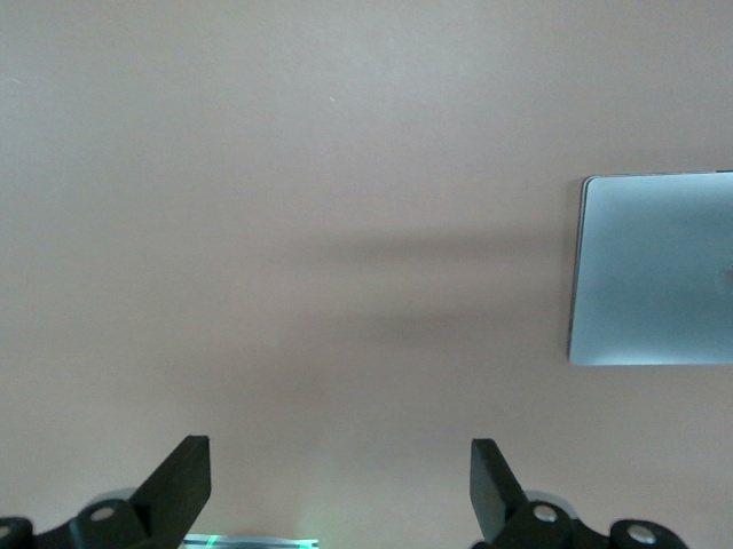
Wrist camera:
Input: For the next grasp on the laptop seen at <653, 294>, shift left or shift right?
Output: Right
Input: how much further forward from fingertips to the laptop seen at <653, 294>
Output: 30.8 centimeters
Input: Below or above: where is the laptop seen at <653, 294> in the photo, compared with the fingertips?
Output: Above
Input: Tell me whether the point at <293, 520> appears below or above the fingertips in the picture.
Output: Below
